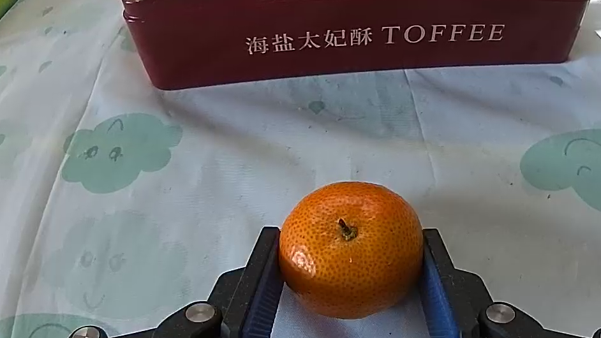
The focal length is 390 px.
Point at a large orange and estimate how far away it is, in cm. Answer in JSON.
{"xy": [351, 240], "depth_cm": 9.9}
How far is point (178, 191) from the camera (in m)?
0.144
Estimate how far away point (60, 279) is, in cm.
11.5
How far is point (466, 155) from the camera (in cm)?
15.5
